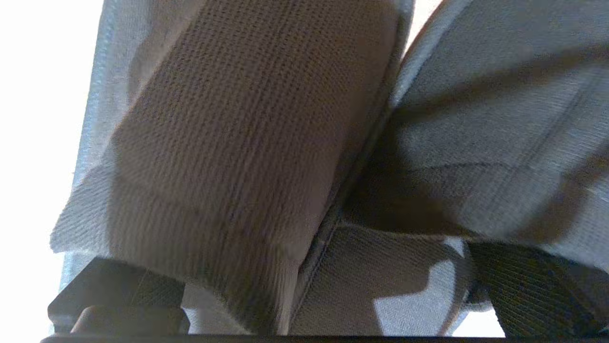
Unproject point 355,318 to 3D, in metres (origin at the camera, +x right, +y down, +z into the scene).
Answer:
(0.019, 0.056, 0.118)

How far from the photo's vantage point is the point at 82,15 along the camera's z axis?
0.104 meters

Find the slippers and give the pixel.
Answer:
[247, 119]

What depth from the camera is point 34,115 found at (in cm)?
10.8

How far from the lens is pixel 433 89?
4.03 inches

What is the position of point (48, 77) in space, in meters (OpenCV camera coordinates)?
(-0.091, -0.033, 0.107)

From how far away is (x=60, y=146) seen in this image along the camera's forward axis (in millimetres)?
113

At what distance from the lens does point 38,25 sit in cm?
10.3

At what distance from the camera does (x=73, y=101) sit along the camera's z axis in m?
0.109

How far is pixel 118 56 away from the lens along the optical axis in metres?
0.102

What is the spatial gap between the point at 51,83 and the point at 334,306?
0.131 meters

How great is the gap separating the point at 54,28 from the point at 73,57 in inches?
0.42

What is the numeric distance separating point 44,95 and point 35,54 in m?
0.014

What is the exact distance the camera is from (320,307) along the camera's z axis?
4.60 inches
